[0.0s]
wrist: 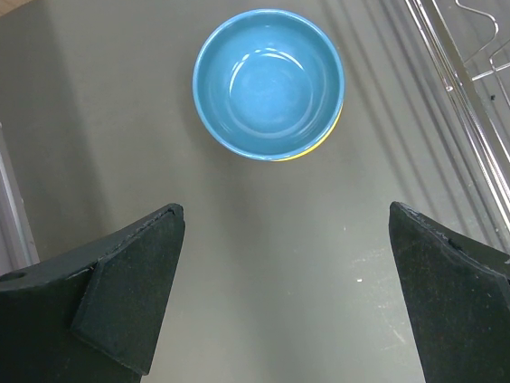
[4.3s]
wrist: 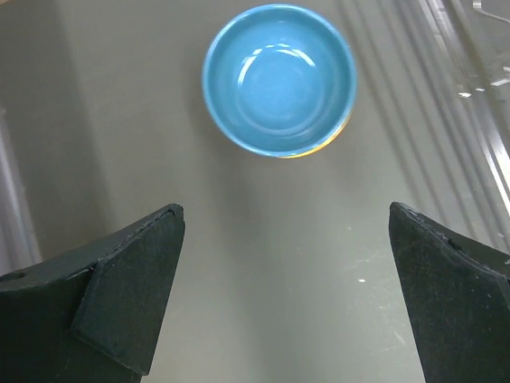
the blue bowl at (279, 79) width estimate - 4.7 in
